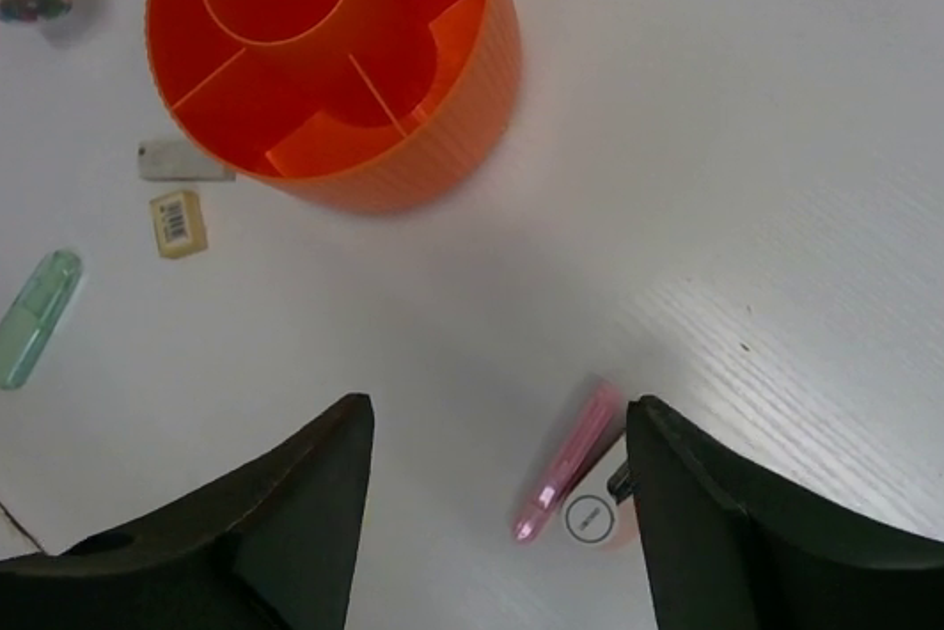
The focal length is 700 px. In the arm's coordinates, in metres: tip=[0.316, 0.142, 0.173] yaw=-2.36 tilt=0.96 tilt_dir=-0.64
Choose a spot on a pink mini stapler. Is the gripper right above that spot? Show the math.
Pink mini stapler: pixel (574, 469)
Spot straight below the gripper: (582, 389)
Offset right in the image ≈ -0.002 m
Offset up in the image ≈ -0.035 m
Image right, in the arm's axes = (cos(yaw), sin(yaw)) = (cos(-2.36), sin(-2.36)) = (-0.710, -0.704)
Image up, in the arm's axes = (-sin(yaw), cos(yaw)) = (0.704, -0.710)
Move = offset right * image right + offset up * image up = -0.002 * (-0.710, -0.704) + (-0.035) * (0.704, -0.710) = (-0.023, 0.026) m
New position = tip + move = (0.316, 0.142) + (-0.023, 0.026) = (0.293, 0.168) m
Length of the move = sqrt((-0.023)^2 + 0.026^2) = 0.035 m
Lined up (within 0.02 m)? 0.035 >= 0.02, so no
